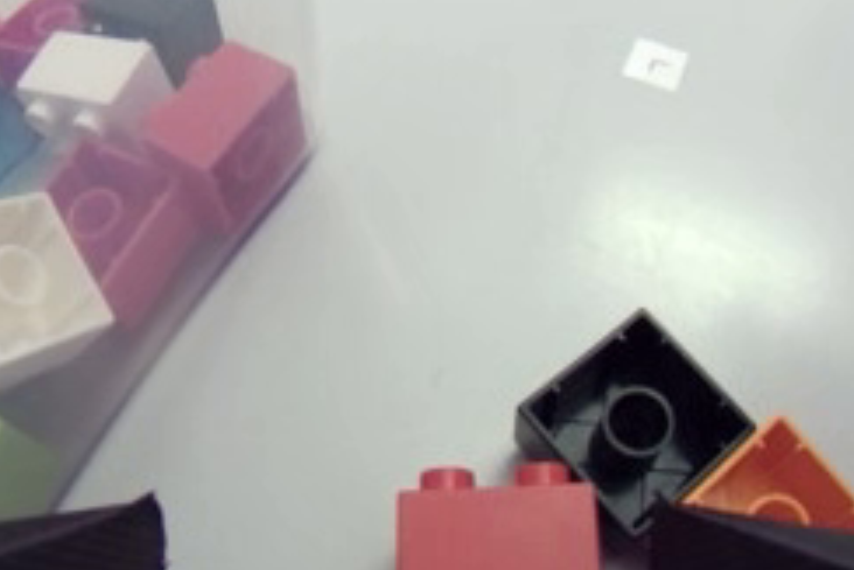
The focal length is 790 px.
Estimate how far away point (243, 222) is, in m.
0.177
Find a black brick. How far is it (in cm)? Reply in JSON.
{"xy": [638, 410], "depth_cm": 13.7}
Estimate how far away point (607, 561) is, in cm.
14.5
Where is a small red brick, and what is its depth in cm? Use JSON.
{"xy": [495, 540], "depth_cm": 12.0}
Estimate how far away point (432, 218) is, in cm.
18.3
